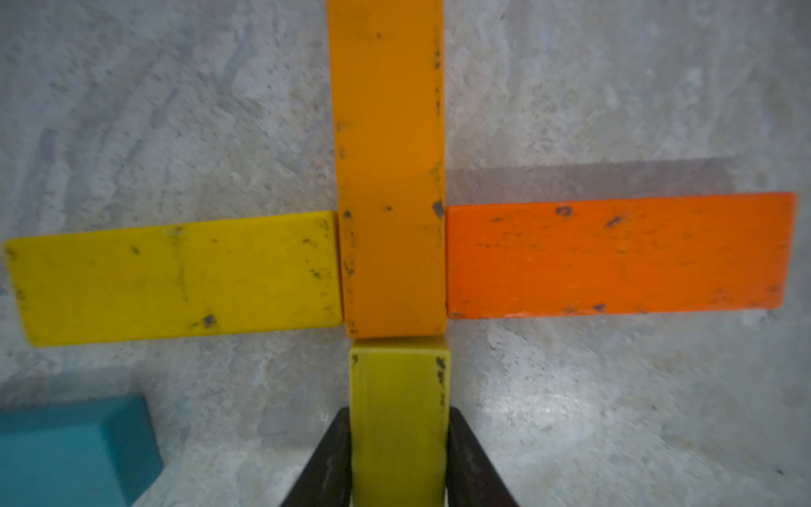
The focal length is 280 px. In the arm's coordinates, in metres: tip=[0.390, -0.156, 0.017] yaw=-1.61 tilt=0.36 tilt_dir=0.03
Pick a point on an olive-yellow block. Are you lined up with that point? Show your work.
Olive-yellow block: at (396, 377)
Going straight down, the gripper lands at: (400, 417)
Error right in the picture ≈ -0.001 m
Error up in the picture ≈ 0.022 m
Picture right, in the arm's axes = (cos(yaw), sin(yaw)) = (cos(-1.61), sin(-1.61)) = (-0.039, -0.999)
Picture up, in the arm's axes = (-sin(yaw), cos(yaw)) = (0.999, -0.039)
Move = error right × picture right + error up × picture up = -0.001 × (-0.039, -0.999) + 0.022 × (0.999, -0.039) = (0.022, 0.000) m
New position = tip + move = (0.390, -0.156) + (0.022, 0.000) = (0.412, -0.156) m
Length of the move = √(0.022² + 0.000²) = 0.022 m
Lined up (within 0.02 m)? 0.022 ≥ 0.02, so no
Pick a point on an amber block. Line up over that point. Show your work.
Amber block: at (387, 166)
Going straight down, the gripper lands at: (400, 417)
Error right in the picture ≈ -0.003 m
Error up in the picture ≈ 0.074 m
Picture right, in the arm's axes = (cos(yaw), sin(yaw)) = (cos(-1.61), sin(-1.61)) = (-0.039, -0.999)
Picture up, in the arm's axes = (-sin(yaw), cos(yaw)) = (0.999, -0.039)
Move = error right × picture right + error up × picture up = -0.003 × (-0.039, -0.999) + 0.074 × (0.999, -0.039) = (0.074, 0.000) m
New position = tip + move = (0.390, -0.156) + (0.074, 0.000) = (0.464, -0.156) m
Length of the move = √(0.074² + 0.000²) = 0.074 m
Lined up to begin with (within 0.02 m)? 0.074 ≥ 0.02, so no
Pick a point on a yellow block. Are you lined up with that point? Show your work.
Yellow block: at (175, 277)
Going straight down, the gripper lands at: (400, 417)
Error right in the picture ≈ -0.059 m
Error up in the picture ≈ 0.048 m
Picture right, in the arm's axes = (cos(yaw), sin(yaw)) = (cos(-1.61), sin(-1.61)) = (-0.039, -0.999)
Picture up, in the arm's axes = (-sin(yaw), cos(yaw)) = (0.999, -0.039)
Move = error right × picture right + error up × picture up = -0.059 × (-0.039, -0.999) + 0.048 × (0.999, -0.039) = (0.050, 0.057) m
New position = tip + move = (0.390, -0.156) + (0.050, 0.057) = (0.440, -0.099) m
Length of the move = √(0.050² + 0.057²) = 0.076 m
Lined up (within 0.02 m)? 0.076 ≥ 0.02, so no
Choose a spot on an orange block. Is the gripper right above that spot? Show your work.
Orange block: at (614, 256)
Going straight down, the gripper lands at: (400, 417)
Error right in the picture ≈ 0.056 m
Error up in the picture ≈ 0.053 m
Picture right, in the arm's axes = (cos(yaw), sin(yaw)) = (cos(-1.61), sin(-1.61)) = (-0.039, -0.999)
Picture up, in the arm's axes = (-sin(yaw), cos(yaw)) = (0.999, -0.039)
Move = error right × picture right + error up × picture up = 0.056 × (-0.039, -0.999) + 0.053 × (0.999, -0.039) = (0.051, -0.058) m
New position = tip + move = (0.390, -0.156) + (0.051, -0.058) = (0.441, -0.214) m
Length of the move = √(0.051² + (-0.058)²) = 0.077 m
Lined up (within 0.02 m)? 0.077 ≥ 0.02, so no
